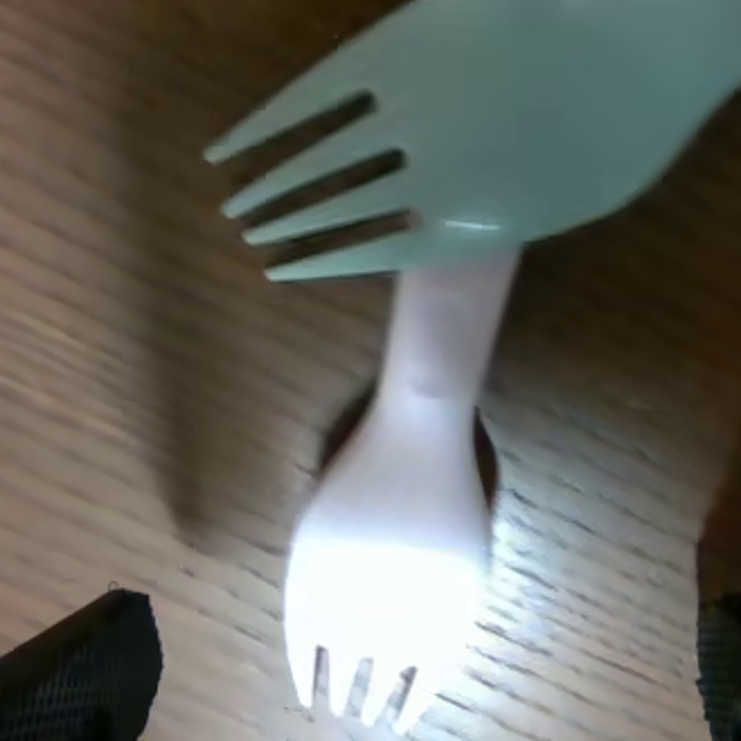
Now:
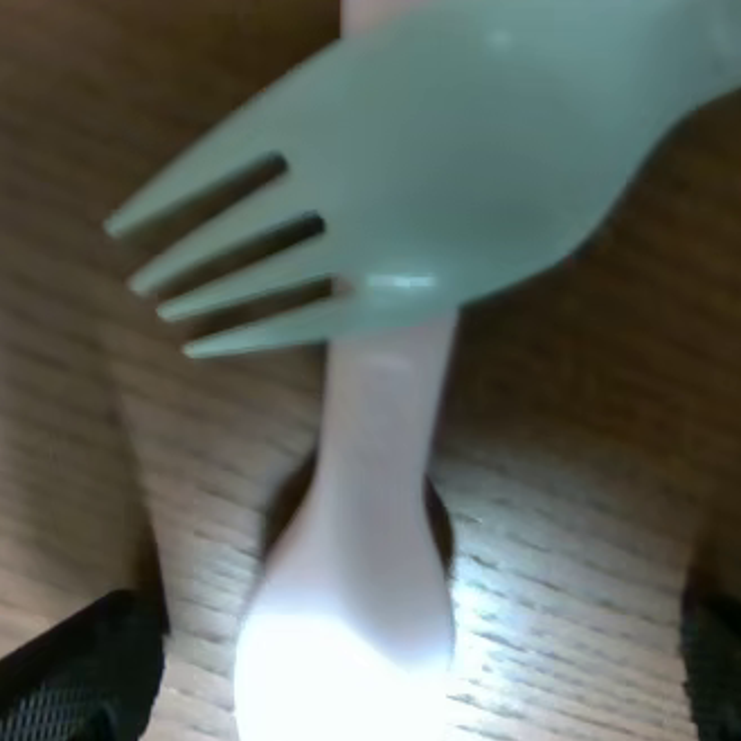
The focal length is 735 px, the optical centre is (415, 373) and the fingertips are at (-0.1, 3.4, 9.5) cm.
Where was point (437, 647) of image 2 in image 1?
[473, 571]
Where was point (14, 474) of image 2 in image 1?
[101, 375]
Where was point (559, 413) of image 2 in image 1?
[607, 360]
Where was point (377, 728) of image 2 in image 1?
[411, 637]
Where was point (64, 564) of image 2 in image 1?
[136, 463]
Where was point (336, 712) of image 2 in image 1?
[377, 620]
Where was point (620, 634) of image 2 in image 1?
[646, 580]
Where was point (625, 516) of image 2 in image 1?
[660, 466]
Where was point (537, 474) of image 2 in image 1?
[581, 418]
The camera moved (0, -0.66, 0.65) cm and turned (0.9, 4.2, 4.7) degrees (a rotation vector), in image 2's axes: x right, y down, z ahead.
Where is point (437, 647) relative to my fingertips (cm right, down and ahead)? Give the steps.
Same point in image 1: (473, 571)
Lens distortion: small
Corrected for the turn = (473, 571) rotated by (-0.9, -4.2, -4.7) degrees = (436, 579)
Shift in y = 579 − 647 = -68 px
Pixels from centre = 579 − 373 = 206 px
Depth = (focal length × move down − pixels from centre × move ahead) ÷ shift = (735 × (-0.66) − 206 × 0.65) ÷ (-68) = (-485.1 − 133.9) ÷ (-68) = -619 ÷ (-68) = 9.1 cm
Right of the camera = (x − centre x) × depth ÷ focal length = (437 − 415) × 9.1 ÷ 735 = 0.3 cm
Down from the camera = (y − centre y) × depth ÷ focal length = (647 − 373) × 9.1 ÷ 735 = 3.4 cm
From the fingertips = (right, down, depth) − fingertips = (0.3, 3.4, 9.1) − (-0.1, 3.4, 9.5) = (0.4, 0.0, -0.4) cm
Would the fingertips close on that exact spot? yes
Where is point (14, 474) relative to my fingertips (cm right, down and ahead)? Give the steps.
Same point in image 1: (101, 375)
Lens distortion: small
Corrected for the turn = (101, 375) rotated by (-0.9, -4.2, -4.7) degrees = (37, 416)
Shift in y = 416 − 474 = -58 px
Pixels from centre = 416 − 373 = 43 px
Depth = (focal length × move down − pixels from centre × move ahead) ÷ shift = (735 × (-0.66) − 43 × 0.65) ÷ (-58) = (-485.1 − 27.95) ÷ (-58) = -513.05 ÷ (-58) = 8.8 cm
Right of the camera = (x − centre x) × depth ÷ focal length = (14 − 415) × 8.8 ÷ 735 = -4.8 cm
Down from the camera = (y − centre y) × depth ÷ focal length = (474 − 373) × 8.8 ÷ 735 = 1.2 cm
From the fingertips = (right, down, depth) − fingertips = (-4.8, 1.2, 8.8) − (-0.1, 3.4, 9.5) = (-4.7, -2.2, -0.7) cm
Would the fingertips close on that exact spot? no
